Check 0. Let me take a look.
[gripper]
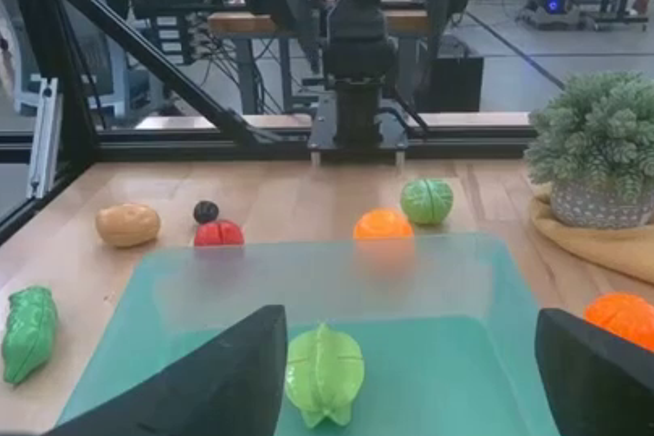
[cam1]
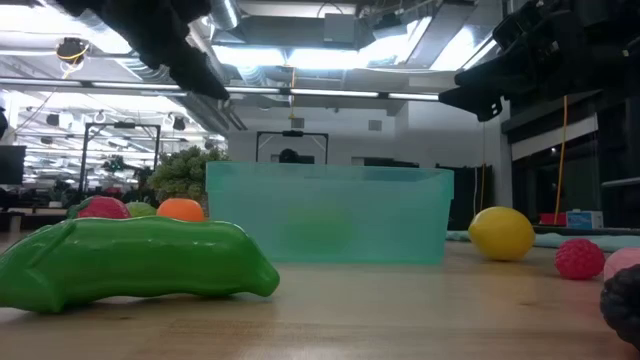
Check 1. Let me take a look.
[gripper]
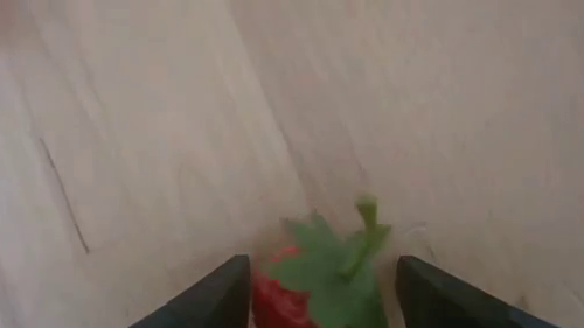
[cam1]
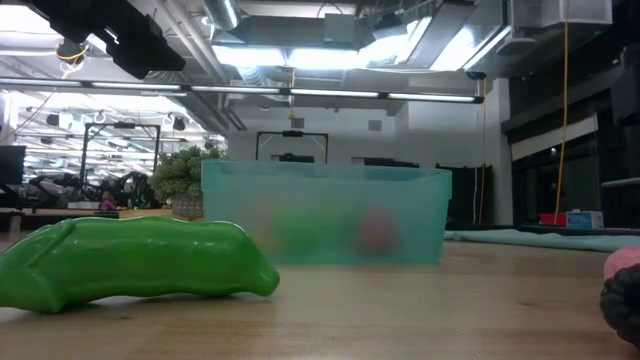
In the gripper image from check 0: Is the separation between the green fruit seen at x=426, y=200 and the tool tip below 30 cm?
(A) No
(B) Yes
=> (A) No
